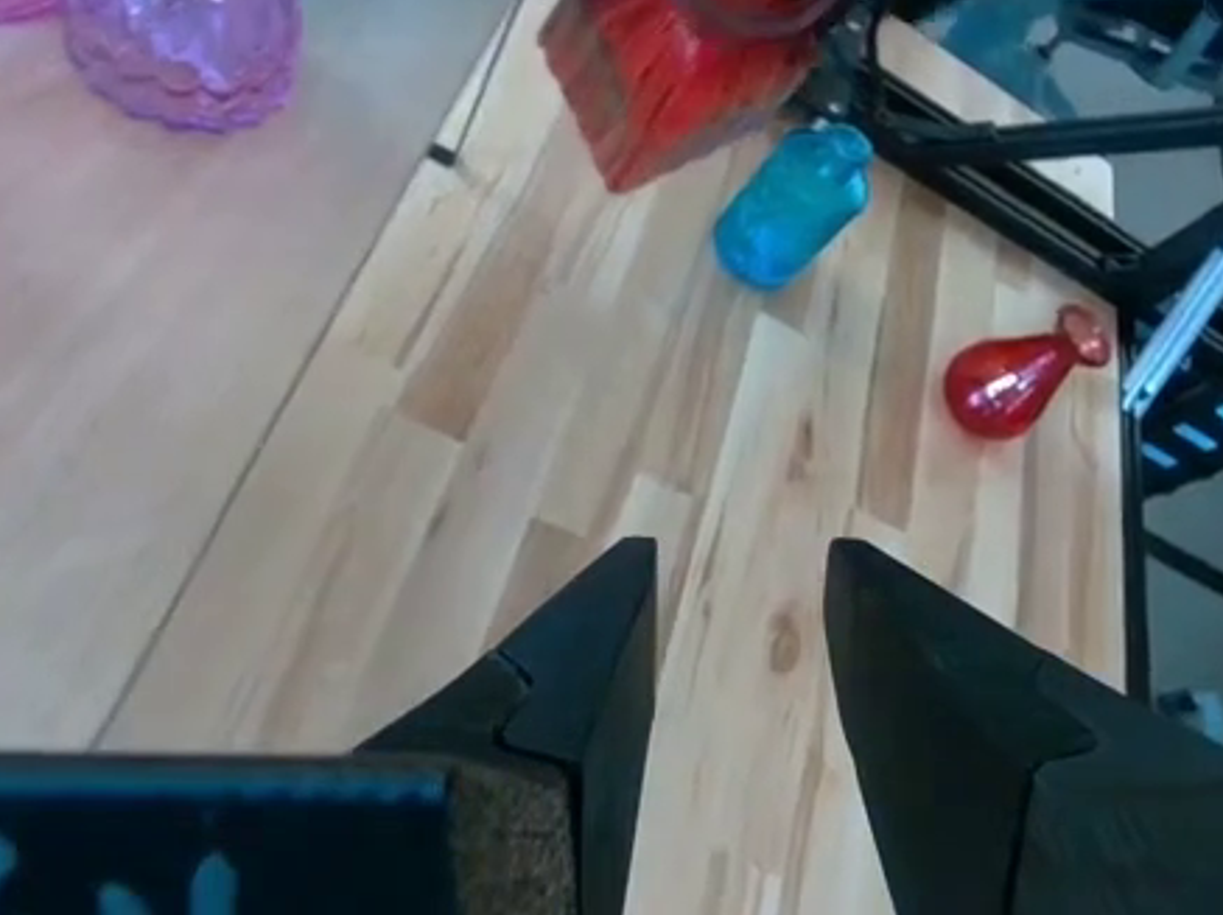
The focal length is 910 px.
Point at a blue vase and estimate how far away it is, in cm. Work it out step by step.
Location: (807, 194)
Edges: (730, 271), (861, 133)
Size in pixels = √((861 − 730)² + (271 − 133)²) = 190 px
Actual size ≈ 11.5 cm
Depth = focal length × actual size ÷ size in pixels = 910 × 11.5 ÷ 190 = 55.1 cm
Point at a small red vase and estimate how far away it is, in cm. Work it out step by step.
Location: (1006, 373)
Edges: (951, 412), (1104, 336)
Size in pixels = √((1104 − 951)² + (412 − 336)²) = 171 px
Actual size ≈ 10.5 cm
Depth = focal length × actual size ÷ size in pixels = 910 × 10.5 ÷ 171 = 55.9 cm
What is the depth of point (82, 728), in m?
0.215
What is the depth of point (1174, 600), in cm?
201.6
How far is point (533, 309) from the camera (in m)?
0.501
